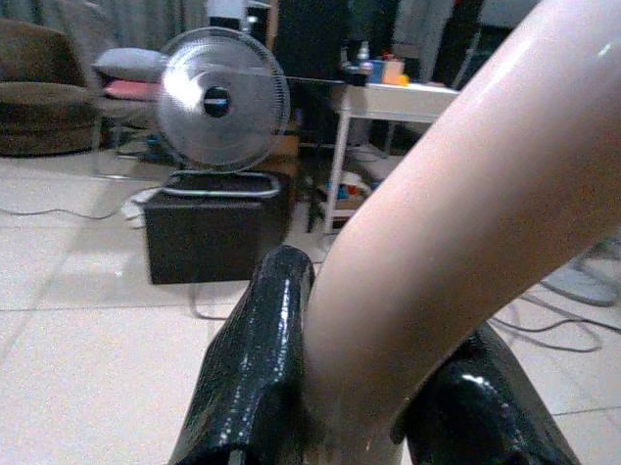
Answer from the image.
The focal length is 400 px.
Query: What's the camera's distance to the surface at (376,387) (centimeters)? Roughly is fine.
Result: 6 centimeters
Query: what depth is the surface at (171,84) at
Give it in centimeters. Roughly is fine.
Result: 112 centimeters
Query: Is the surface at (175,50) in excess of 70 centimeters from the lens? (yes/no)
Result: yes
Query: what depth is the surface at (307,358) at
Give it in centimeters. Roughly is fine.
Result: 6 centimeters
